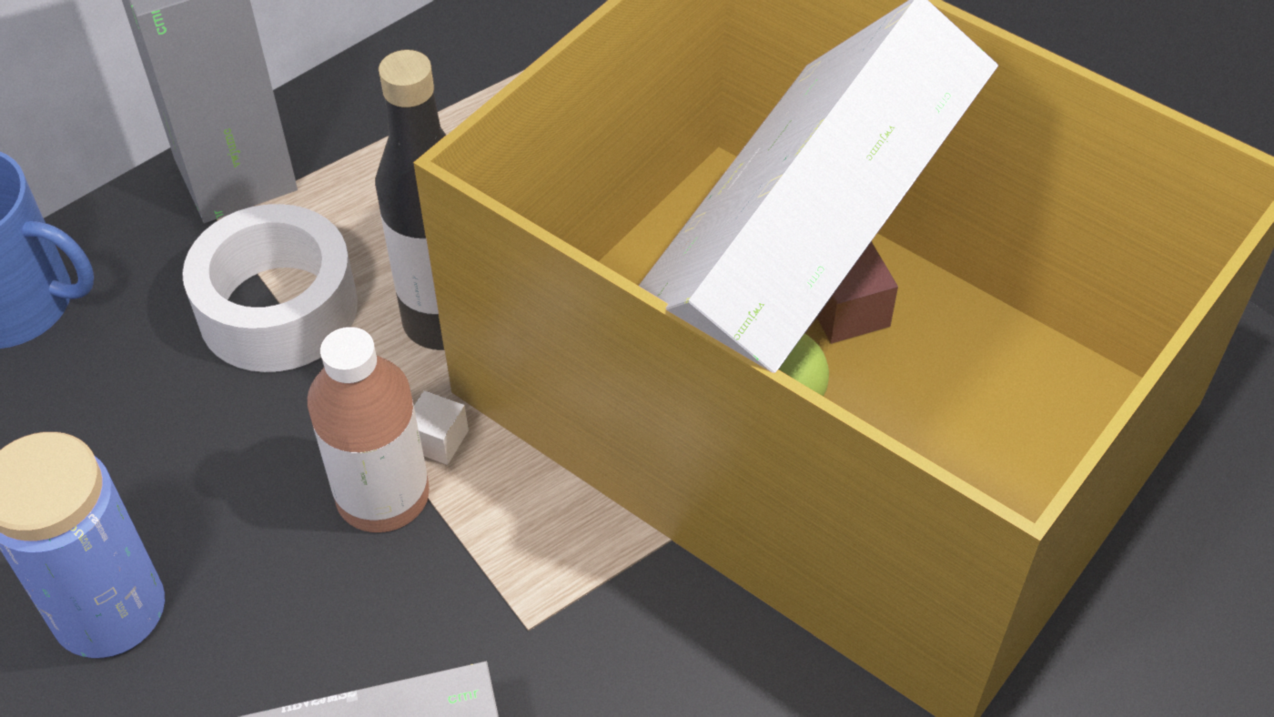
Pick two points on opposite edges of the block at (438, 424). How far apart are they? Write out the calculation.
True size ≈ 4.0 cm
Edges: (427, 457), (448, 400)
Size in the image = √((448 - 427)² + (457 - 400)²) = 61 px
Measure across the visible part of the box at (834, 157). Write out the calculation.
True size ≈ 21.6 cm
Edges: (704, 332), (942, 15)
Size in the image = √((942 - 704)² + (332 - 15)²) = 396 px
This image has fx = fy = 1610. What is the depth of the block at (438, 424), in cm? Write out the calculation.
Depth = focal length × true size / size in the image = 1610 × 4.0 / 61 = 105.6 cm
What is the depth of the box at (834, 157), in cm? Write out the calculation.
Depth = focal length × true size / size in the image = 1610 × 21.6 / 396 = 87.8 cm
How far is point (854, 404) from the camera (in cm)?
106.7
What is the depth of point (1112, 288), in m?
1.043
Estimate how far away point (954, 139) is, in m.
1.047
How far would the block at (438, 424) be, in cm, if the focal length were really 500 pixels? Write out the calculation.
Depth = focal length × true size / size in the image = 500 × 4.0 / 61 = 32.8 cm
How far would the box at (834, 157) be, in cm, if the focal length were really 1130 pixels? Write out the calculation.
Depth = focal length × true size / size in the image = 1130 × 21.6 / 396 = 61.6 cm
